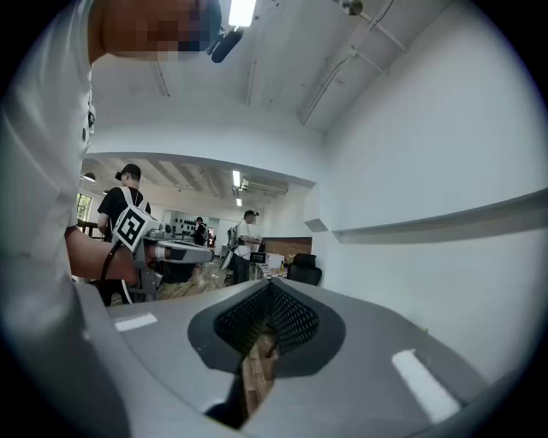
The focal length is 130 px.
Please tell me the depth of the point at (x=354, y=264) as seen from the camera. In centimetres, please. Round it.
125 centimetres
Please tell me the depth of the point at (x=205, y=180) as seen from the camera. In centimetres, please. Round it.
484 centimetres
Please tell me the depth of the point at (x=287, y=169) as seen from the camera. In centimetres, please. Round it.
165 centimetres
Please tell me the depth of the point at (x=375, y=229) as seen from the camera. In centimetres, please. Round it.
107 centimetres
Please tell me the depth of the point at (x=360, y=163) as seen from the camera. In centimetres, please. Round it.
117 centimetres
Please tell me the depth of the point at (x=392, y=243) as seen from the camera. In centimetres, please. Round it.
86 centimetres
